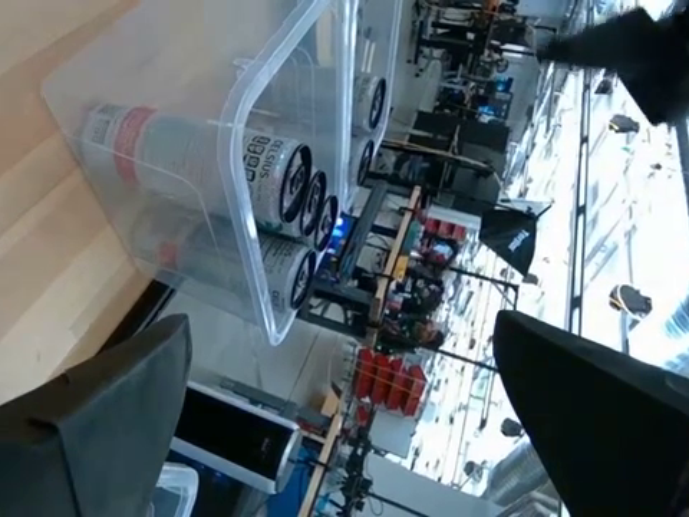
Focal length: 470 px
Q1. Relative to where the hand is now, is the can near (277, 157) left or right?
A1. left

